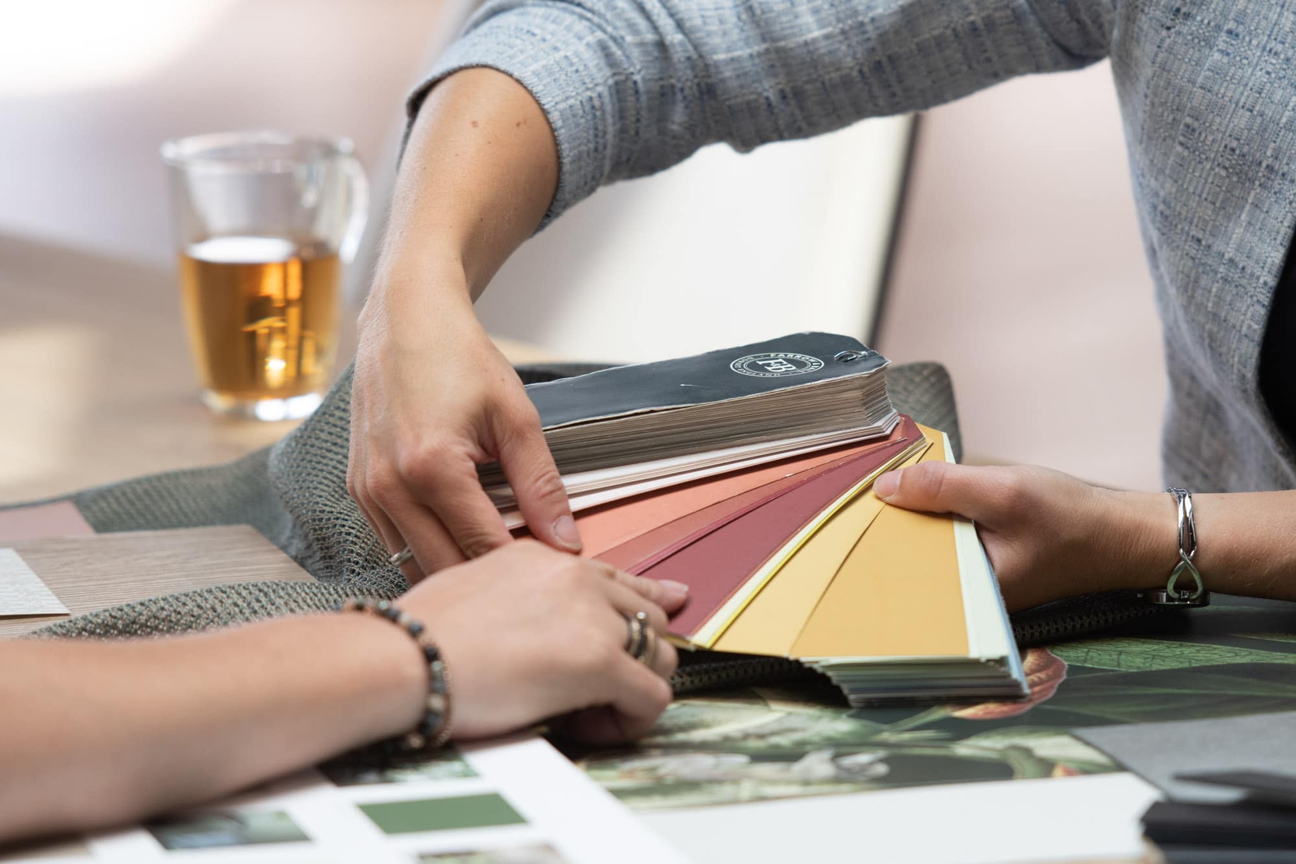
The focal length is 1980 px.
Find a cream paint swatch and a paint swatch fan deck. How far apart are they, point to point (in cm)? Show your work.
Cream paint swatch: pixel (786, 553), depth ≈ 76.2 cm
Paint swatch fan deck: pixel (785, 516), depth ≈ 78.2 cm
Offset in the image plane ≈ 1.3 cm
Depth offset = 78.2 - 76.2 = 2.0 cm
Distance = sqrt(offset in the image plane^2 + depth offset^2) = sqrt(1.3^2 + 2.0^2) = 2.4 cm
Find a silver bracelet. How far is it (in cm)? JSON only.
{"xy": [1183, 563], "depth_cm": 82.7}
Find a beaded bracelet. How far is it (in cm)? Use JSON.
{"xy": [435, 676], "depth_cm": 66.6}
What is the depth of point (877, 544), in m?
0.776
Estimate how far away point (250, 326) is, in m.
1.238
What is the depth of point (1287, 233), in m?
0.937
